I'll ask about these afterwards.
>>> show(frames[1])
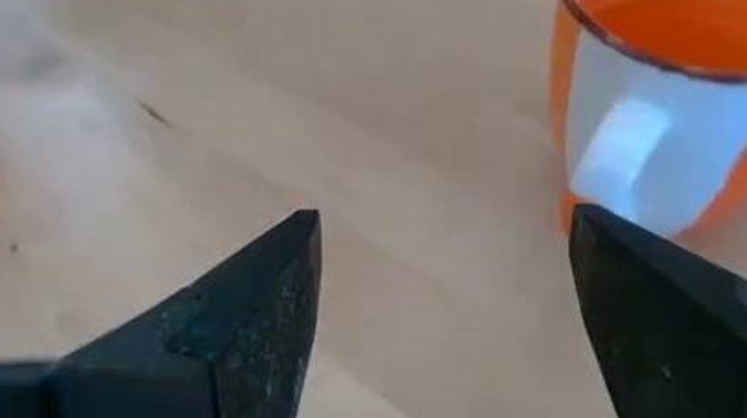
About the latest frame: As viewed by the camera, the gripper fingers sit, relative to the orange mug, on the left.
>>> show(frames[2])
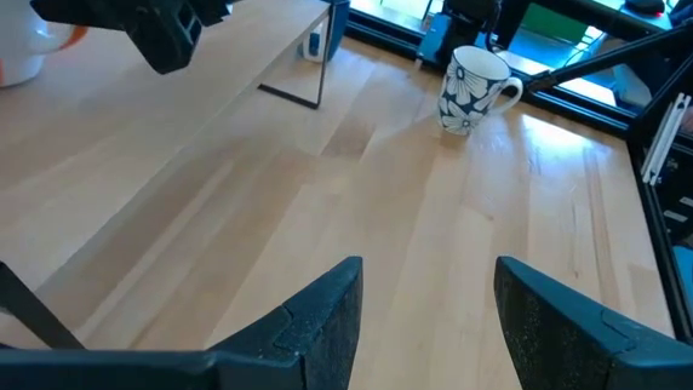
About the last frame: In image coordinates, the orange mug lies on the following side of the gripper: left.
